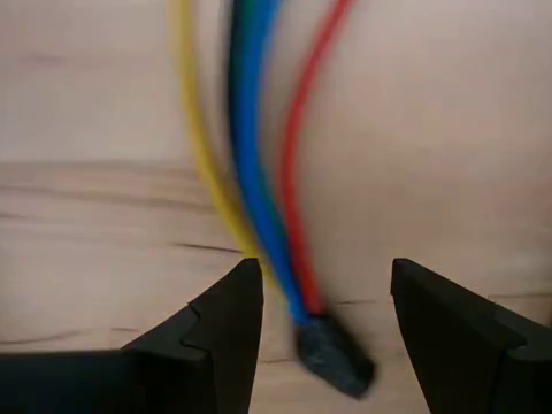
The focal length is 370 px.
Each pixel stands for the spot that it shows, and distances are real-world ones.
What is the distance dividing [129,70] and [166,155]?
3.0cm

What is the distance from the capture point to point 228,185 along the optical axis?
0.444 ft

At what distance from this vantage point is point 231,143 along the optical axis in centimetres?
12.9

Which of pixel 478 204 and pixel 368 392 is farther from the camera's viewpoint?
pixel 368 392

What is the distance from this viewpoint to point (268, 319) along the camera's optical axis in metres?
0.149

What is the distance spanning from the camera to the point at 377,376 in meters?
0.157

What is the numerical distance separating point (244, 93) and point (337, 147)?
0.037 m

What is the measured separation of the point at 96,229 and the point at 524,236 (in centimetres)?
16.3

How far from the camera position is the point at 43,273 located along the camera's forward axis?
145 millimetres

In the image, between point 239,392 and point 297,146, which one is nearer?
point 239,392

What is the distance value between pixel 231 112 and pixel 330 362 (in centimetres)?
10.4

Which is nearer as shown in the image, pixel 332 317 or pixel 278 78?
pixel 278 78

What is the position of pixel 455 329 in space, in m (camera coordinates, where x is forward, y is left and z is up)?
(0.069, -0.035, -0.023)

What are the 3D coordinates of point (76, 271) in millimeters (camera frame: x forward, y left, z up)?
(145, 75, -25)

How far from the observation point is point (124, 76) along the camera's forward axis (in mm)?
125

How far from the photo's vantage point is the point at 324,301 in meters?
0.147

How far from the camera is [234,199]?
0.446ft
